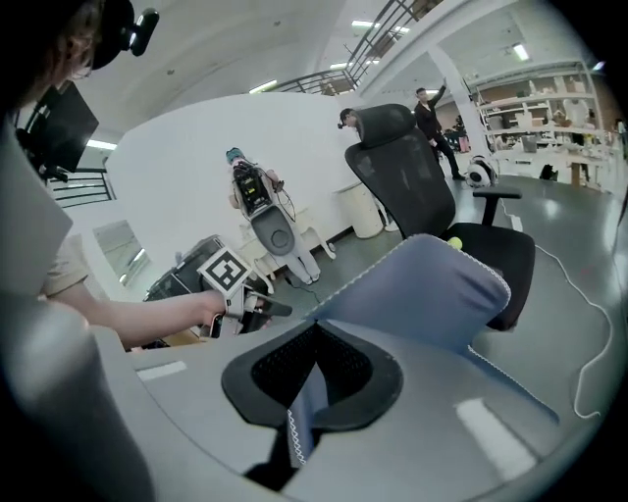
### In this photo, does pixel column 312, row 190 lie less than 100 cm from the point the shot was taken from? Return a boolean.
false

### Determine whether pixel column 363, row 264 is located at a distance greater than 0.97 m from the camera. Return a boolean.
true

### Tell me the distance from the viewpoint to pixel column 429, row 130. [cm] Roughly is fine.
It's roughly 187 cm from the lens.

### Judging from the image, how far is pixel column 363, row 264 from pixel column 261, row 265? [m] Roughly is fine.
Straight line: 1.45 m.

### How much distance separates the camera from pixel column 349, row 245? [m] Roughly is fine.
That's 2.08 m.

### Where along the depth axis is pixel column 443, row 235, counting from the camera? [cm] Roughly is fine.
67 cm, roughly.

